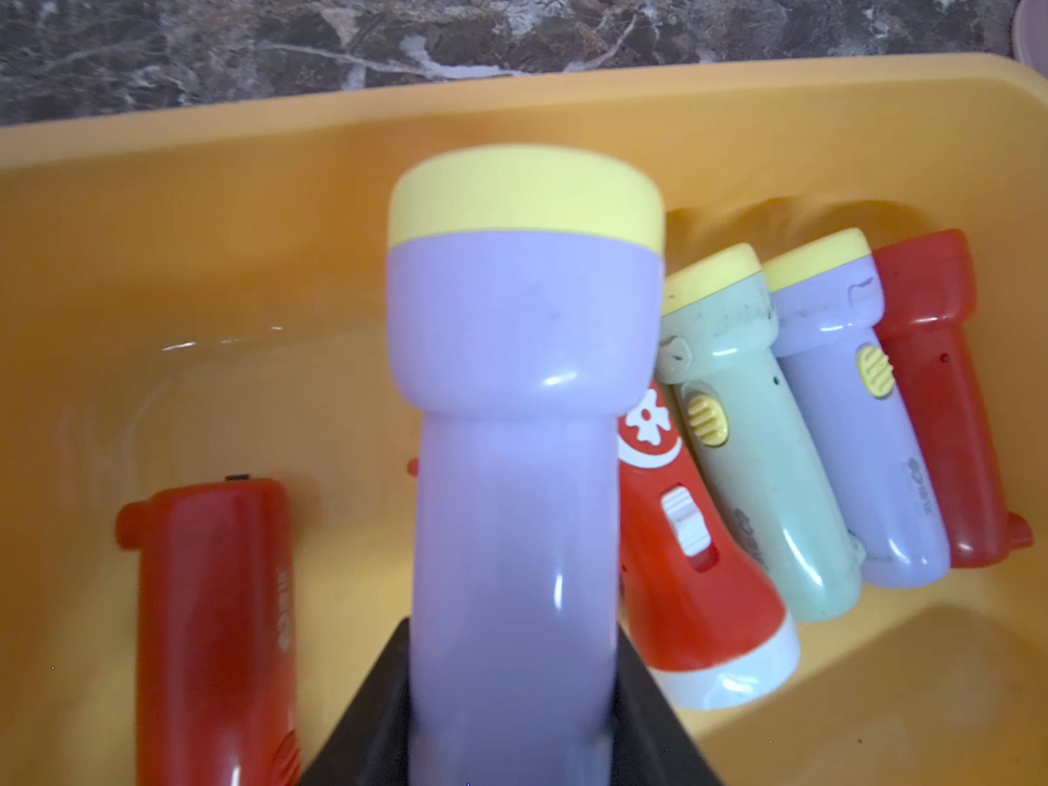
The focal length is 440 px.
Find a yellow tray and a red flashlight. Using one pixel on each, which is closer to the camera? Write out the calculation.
Yellow tray: pixel (141, 268), depth ~ 11.2 cm
Red flashlight: pixel (927, 266), depth ~ 15.9 cm
Compare the depths: 11.2 < 15.9
Answer: yellow tray
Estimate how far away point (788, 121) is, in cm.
13.2
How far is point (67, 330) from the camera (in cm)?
11.7
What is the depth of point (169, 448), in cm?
13.7
